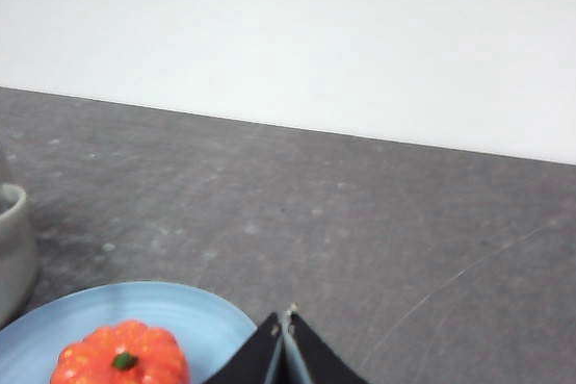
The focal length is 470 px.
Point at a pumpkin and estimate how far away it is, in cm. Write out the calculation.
Position in the image: (121, 380)
Endpoints: (56, 368), (188, 365)
Span in pixels = sqrt((188 - 56)**2 + (368 - 365)**2) = 132 px
Real span ~ 7.3 cm
Depth = focal length * real span / span in pixels = 470 * 7.3 / 132 = 26.0 cm
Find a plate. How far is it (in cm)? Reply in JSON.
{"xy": [5, 370], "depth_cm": 32.2}
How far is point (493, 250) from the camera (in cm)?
49.4
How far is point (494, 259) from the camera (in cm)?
47.9
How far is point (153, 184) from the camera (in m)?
0.587
